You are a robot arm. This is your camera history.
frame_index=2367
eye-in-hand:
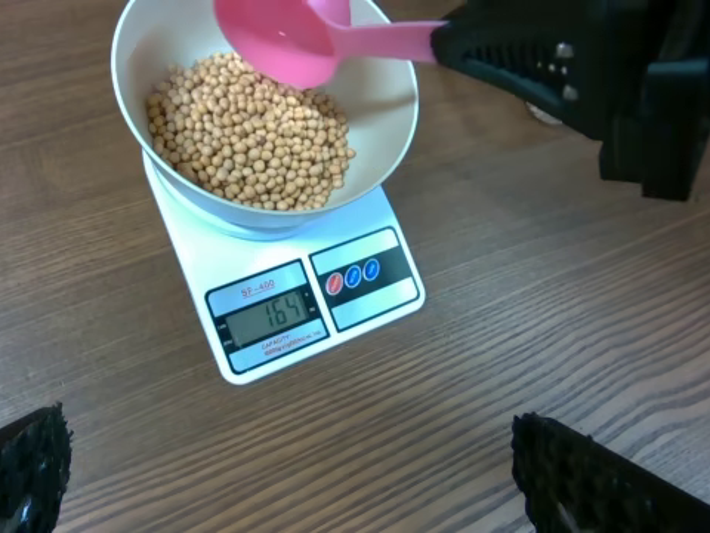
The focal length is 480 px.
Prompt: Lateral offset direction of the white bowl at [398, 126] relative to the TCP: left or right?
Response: right

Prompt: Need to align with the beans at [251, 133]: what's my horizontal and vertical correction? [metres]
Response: left by 0.03, up by 0.01

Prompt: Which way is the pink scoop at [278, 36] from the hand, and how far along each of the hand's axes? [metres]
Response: left by 0.01, up by 0.07, forward by 0.22

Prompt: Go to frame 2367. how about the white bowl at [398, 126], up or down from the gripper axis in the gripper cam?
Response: up

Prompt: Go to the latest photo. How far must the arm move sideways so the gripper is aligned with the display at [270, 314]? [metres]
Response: left by 0.02

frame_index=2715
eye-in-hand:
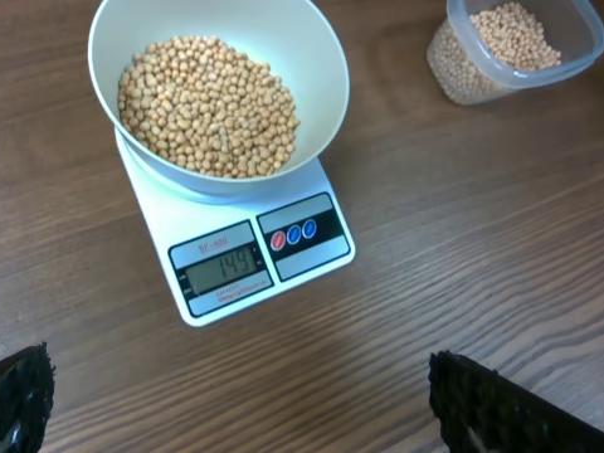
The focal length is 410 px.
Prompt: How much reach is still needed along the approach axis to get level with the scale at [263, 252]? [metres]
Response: 0.21

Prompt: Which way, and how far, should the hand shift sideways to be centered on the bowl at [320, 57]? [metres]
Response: right by 0.05

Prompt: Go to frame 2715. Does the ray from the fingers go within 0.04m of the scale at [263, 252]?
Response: Nope

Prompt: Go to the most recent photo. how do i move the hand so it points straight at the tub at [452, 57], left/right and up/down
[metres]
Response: right by 0.19, up by 0.05

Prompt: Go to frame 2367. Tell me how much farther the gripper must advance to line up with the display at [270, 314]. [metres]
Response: 0.20

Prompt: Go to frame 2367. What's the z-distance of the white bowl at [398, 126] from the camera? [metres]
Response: 0.28

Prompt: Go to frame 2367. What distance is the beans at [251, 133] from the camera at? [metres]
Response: 0.30

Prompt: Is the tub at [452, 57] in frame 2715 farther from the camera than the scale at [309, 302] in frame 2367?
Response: Yep

